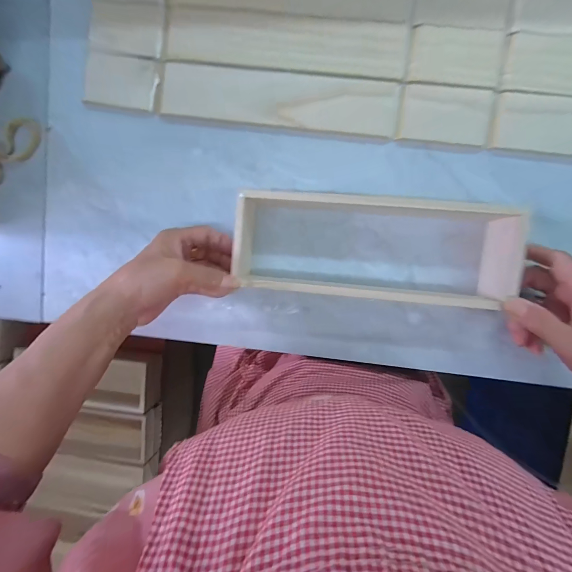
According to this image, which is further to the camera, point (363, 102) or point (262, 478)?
point (363, 102)

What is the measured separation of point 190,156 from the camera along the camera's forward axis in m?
0.37

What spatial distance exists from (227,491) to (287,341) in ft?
0.74

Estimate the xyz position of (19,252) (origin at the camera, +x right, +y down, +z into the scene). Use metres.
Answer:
(-0.350, -0.044, 0.396)

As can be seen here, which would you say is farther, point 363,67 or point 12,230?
point 12,230

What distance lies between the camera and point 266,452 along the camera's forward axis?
180 mm

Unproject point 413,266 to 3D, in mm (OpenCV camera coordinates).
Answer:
(146, -22, 348)

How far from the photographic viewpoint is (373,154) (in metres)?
0.35

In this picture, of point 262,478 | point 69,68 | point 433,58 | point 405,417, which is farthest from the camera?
point 69,68

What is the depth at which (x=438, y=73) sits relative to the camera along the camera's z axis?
329mm

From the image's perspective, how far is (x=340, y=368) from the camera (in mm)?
381

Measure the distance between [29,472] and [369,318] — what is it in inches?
13.83

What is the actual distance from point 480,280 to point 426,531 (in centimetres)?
28.4

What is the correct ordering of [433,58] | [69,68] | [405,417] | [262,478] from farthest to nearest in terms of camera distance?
1. [69,68]
2. [433,58]
3. [405,417]
4. [262,478]

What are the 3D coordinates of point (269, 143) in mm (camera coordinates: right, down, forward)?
(-20, -171, 361)

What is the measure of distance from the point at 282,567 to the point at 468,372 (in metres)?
0.31

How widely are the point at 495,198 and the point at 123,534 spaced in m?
0.44

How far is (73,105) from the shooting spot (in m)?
0.38

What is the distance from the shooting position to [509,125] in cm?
32.2

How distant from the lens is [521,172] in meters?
0.33

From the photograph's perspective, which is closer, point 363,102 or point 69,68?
point 363,102

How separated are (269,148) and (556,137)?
12.00 inches

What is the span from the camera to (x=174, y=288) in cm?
28.3
